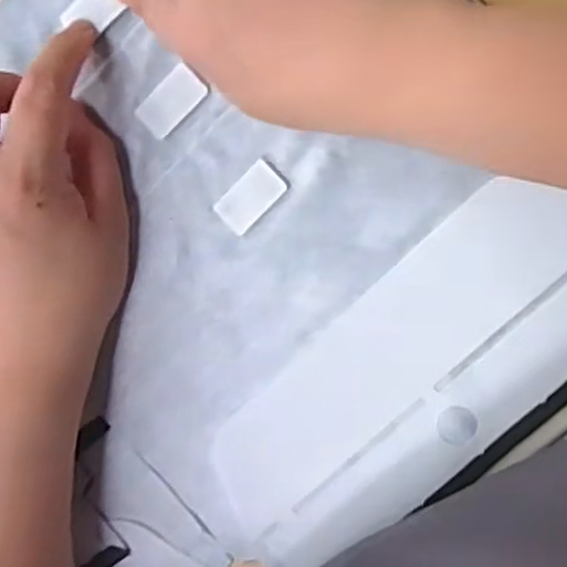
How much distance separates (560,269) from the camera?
321mm

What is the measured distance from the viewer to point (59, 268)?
33.1 centimetres

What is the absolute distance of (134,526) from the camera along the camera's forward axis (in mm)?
385

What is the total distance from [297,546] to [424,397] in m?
0.097

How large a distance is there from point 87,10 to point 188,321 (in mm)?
148

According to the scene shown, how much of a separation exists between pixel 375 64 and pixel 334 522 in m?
0.213

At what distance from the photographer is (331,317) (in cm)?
34.7

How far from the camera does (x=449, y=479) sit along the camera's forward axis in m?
0.344

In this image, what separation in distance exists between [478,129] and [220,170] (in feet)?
0.431

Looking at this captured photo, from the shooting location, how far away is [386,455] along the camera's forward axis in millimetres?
350

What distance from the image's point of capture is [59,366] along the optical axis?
0.343 meters

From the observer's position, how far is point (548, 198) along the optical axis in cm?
31.9

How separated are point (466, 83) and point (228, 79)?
89mm

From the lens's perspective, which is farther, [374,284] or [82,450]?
[82,450]

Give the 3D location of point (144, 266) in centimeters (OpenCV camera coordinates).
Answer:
(-6.5, -0.8, 37.1)

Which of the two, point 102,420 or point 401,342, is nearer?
point 401,342

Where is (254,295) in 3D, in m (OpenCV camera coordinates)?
(-0.013, 0.006, 0.355)

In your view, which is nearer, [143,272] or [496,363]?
[496,363]

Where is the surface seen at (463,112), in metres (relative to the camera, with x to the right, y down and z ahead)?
(0.064, -0.060, 0.264)

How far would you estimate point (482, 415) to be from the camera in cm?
33.9

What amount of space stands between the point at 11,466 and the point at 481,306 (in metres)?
0.212
